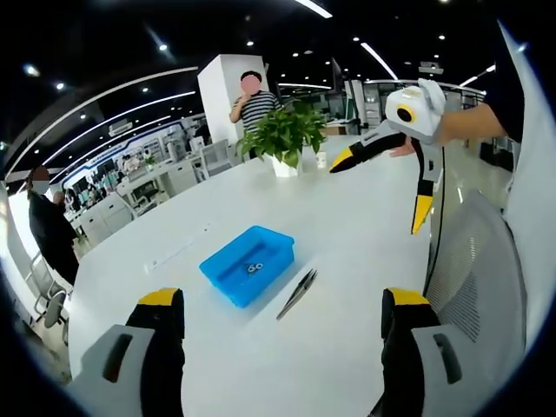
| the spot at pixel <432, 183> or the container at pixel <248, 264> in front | the spot at pixel <432, 183> |
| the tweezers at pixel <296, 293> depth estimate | 11.8 inches |
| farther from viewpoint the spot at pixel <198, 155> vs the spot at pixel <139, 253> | the spot at pixel <198, 155> |
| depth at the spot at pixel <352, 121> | 69.2 inches |
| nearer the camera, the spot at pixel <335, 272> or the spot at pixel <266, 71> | the spot at pixel <335, 272> |
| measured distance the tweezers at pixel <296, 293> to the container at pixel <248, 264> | 5.2 inches |
